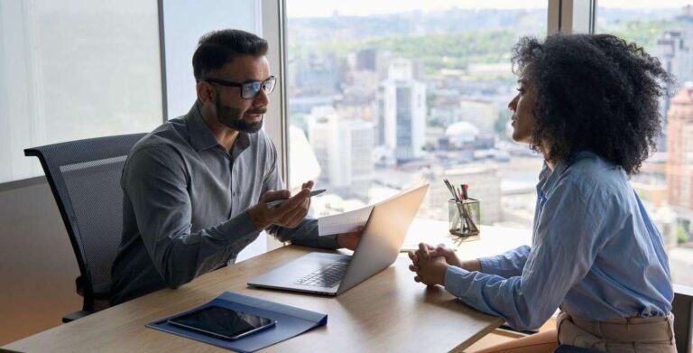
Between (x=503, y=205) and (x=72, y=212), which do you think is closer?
(x=72, y=212)

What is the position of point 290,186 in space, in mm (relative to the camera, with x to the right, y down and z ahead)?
(-272, 48, 3875)

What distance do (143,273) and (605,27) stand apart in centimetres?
178

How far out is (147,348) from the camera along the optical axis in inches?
62.3

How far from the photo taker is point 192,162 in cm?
224

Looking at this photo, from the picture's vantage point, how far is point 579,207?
1684 mm

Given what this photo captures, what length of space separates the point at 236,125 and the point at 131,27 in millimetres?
1101

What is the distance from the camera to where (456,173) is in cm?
322

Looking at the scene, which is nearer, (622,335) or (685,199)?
(622,335)

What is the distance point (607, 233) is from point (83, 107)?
2.05 m

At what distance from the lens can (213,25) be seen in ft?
11.8

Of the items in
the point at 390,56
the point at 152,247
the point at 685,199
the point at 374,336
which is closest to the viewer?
the point at 374,336

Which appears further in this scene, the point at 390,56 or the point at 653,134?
the point at 390,56

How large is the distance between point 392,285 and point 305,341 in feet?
1.50

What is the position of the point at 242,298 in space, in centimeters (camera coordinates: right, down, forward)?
(-24, 28, 186)

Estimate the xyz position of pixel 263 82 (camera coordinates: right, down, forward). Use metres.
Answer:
(-0.24, -0.27, 2.34)

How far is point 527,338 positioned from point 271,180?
3.21 feet

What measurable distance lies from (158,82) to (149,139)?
3.99 ft

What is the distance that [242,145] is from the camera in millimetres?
2436

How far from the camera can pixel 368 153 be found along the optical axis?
11.6 feet

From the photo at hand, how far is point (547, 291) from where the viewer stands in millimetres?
1681

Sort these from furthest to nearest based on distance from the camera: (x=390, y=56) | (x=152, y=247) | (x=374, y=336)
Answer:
1. (x=390, y=56)
2. (x=152, y=247)
3. (x=374, y=336)

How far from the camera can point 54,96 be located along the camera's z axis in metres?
2.88
